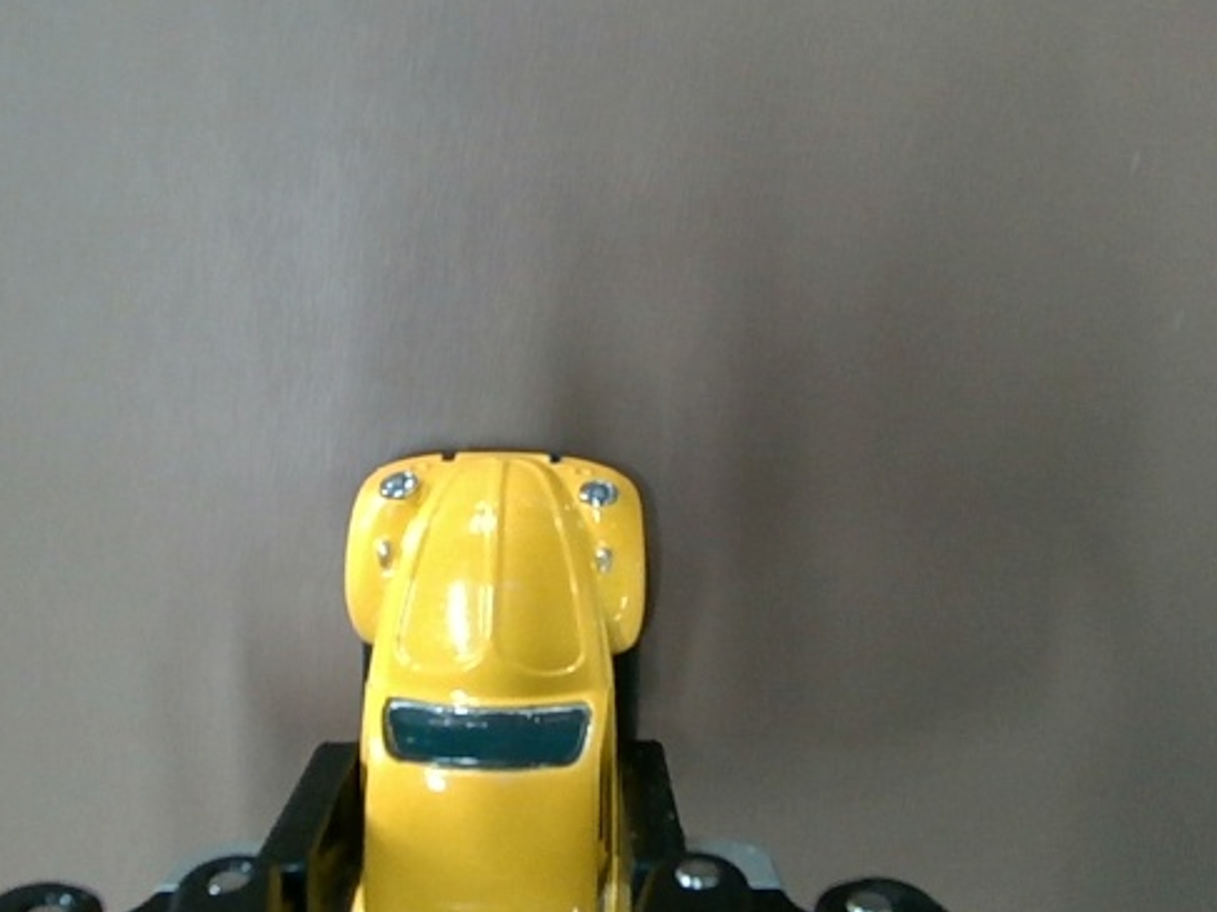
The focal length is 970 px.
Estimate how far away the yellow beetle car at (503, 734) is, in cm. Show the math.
Actual size ≈ 3.7 cm
Opposite edges: (363, 734), (615, 734)
Size in pixels = 615 - 363 = 252 px
Distance = focal length · actual size / size in pixels = 970 · 3.7 / 252 = 14.2 cm
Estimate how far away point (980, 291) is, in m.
0.16
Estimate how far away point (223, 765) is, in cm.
16.9
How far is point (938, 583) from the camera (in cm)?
16.4
